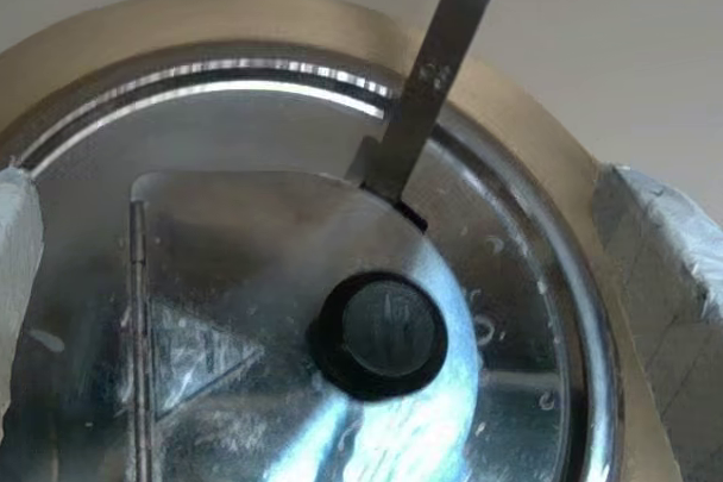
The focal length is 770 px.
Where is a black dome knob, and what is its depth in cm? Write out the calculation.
Location: (378, 326)
Opposite edges: (326, 301), (436, 374)
Span in the image = √((436 - 326)² + (374 - 301)²) = 132 px
Real span ≈ 4.3 cm
Depth = focal length × real span / span in the image = 770 × 4.3 / 132 = 25.1 cm
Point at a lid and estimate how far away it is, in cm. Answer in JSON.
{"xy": [294, 461], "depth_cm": 24.4}
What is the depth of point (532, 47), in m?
0.337
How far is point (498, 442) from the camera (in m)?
0.257
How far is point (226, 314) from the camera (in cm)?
26.3
